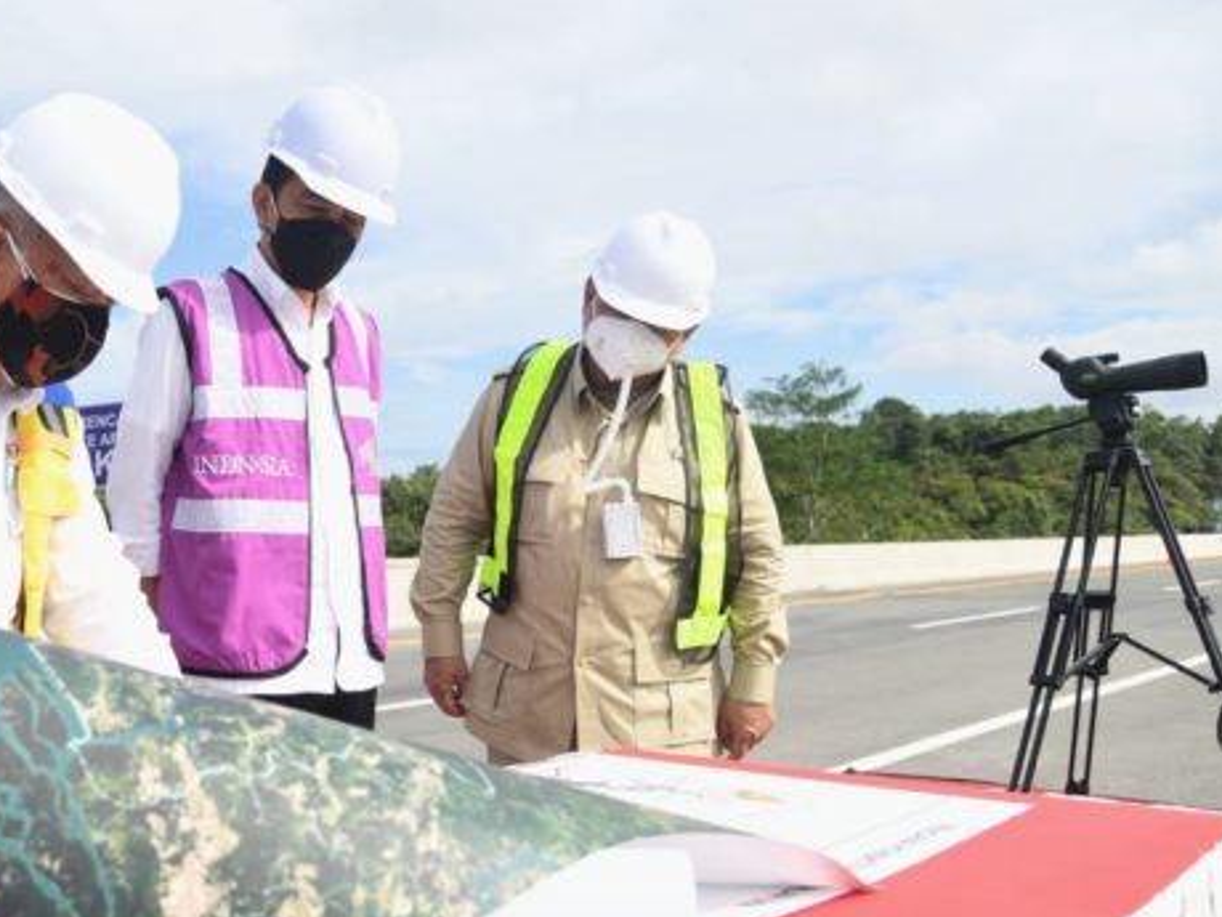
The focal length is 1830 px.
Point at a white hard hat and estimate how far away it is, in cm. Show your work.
Location: (94, 187)
Endpoints: (30, 110), (155, 301)
Span in pixels = √((155 − 30)² + (301 − 110)²) = 228 px
Real span ≈ 25.4 cm
Distance from the camera = focal length × real span ÷ span in pixels = 1830 × 25.4 ÷ 228 = 203.9 cm
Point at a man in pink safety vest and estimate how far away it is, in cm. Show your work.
Location: (269, 431)
Endpoints: (248, 692), (312, 91)
Span in pixels = √((312 − 248)² + (692 − 91)²) = 604 px
Real span ≈ 102.3 cm
Distance from the camera = focal length × real span ÷ span in pixels = 1830 × 102.3 ÷ 604 = 309.9 cm
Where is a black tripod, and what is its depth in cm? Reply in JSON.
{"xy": [1101, 602], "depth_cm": 376.1}
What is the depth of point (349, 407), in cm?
321.5
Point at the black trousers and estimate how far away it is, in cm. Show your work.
Location: (333, 705)
Endpoints: (256, 697), (375, 711)
Span in pixels = √((375 − 256)² + (711 − 697)²) = 120 px
Real span ≈ 20.8 cm
Distance from the camera = focal length × real span ÷ span in pixels = 1830 × 20.8 ÷ 120 = 317.2 cm
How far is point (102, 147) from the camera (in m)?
2.034
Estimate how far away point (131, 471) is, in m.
3.112
